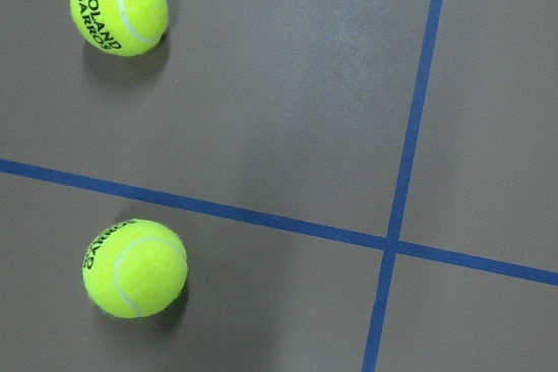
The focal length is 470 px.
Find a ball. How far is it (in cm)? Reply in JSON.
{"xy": [135, 268], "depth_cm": 30.3}
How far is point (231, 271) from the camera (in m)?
0.368
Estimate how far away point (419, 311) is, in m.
0.369
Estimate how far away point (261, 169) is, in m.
0.378
